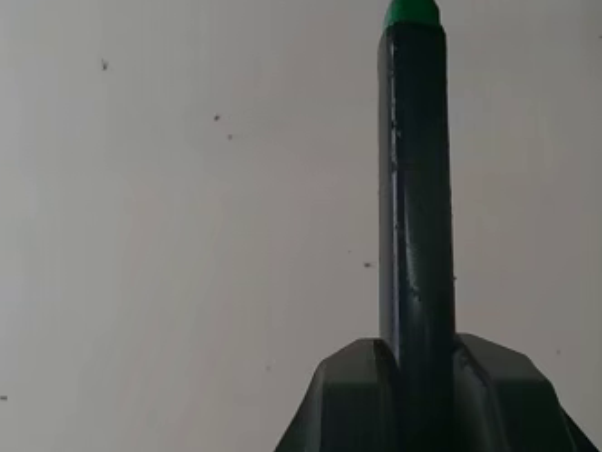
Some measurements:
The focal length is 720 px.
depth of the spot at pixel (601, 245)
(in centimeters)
About 13.6 centimeters.
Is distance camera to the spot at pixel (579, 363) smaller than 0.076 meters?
No.
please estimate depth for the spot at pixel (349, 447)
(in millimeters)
About 66 millimeters.
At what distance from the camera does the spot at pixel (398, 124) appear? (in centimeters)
About 9.6 centimeters.
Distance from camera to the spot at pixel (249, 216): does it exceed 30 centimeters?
No.
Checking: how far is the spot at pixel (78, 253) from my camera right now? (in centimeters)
About 17.2 centimeters.
